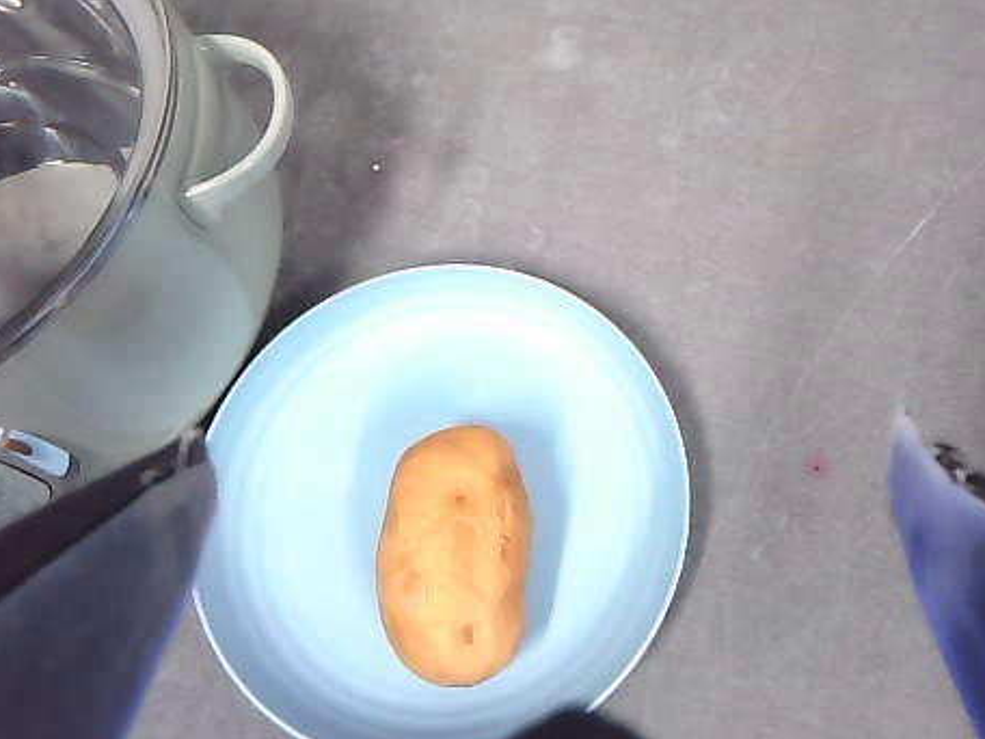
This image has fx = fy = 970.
From the camera's view, does putting your hand on the left side of the potato and pushing move the potato toward the lid?
No.
Which edge should a side-to-side scan start from, left or right, if the potato is meant to come after the lid?
Left.
